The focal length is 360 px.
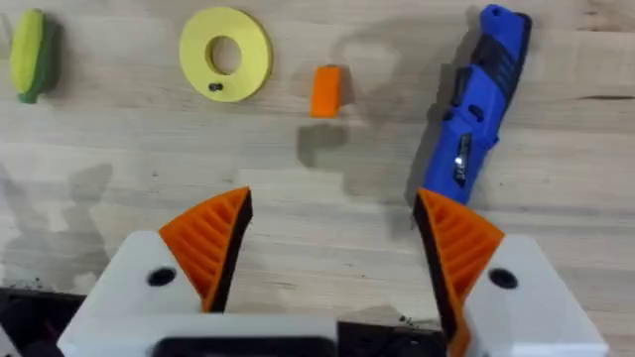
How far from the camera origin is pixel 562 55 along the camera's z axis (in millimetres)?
341

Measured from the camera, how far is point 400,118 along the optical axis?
1.217 feet

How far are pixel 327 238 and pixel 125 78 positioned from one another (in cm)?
28.0

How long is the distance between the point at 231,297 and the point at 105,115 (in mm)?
257

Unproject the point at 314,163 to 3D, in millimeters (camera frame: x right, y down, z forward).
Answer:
(-8, -11, 393)

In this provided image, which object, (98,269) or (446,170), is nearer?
(446,170)

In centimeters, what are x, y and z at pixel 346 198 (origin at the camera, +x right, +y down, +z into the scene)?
(2.8, 2.8, 40.1)

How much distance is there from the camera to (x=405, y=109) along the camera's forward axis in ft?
1.207

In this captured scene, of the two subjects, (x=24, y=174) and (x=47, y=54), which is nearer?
(x=47, y=54)

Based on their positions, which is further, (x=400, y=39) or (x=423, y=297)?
(x=423, y=297)

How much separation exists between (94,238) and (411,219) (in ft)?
1.250

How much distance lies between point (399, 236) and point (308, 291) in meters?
0.129

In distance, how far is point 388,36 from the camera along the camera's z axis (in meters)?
0.350

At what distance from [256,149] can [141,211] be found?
16.3 centimetres

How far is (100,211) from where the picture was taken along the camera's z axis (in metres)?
0.433

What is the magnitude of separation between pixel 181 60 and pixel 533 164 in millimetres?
371

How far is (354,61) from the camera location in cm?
36.0

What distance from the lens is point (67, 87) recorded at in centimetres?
39.4

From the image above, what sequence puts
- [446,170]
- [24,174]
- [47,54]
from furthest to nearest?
[24,174]
[47,54]
[446,170]

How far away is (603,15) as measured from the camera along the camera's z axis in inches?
12.94

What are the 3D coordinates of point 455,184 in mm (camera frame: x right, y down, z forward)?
(126, 11, 340)

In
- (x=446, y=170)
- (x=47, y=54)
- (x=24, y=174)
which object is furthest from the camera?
(x=24, y=174)

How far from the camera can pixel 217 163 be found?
403 millimetres
